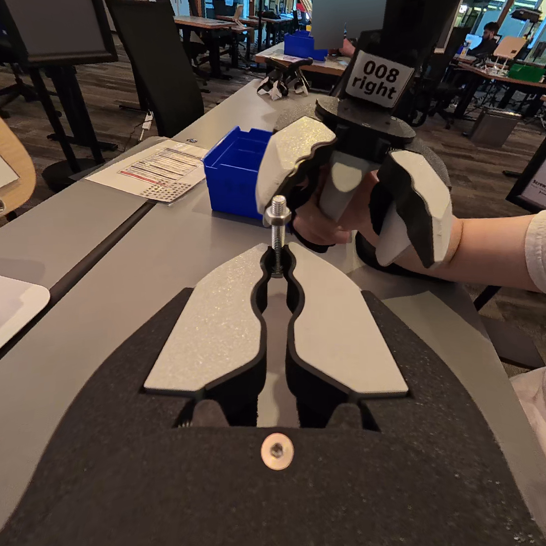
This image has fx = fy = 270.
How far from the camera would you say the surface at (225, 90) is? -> 394.9 cm
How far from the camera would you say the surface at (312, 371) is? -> 6.9 cm
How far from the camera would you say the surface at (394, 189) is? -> 15.4 cm
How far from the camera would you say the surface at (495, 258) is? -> 35.8 cm
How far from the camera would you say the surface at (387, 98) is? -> 19.3 cm
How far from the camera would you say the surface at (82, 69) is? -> 396.9 cm
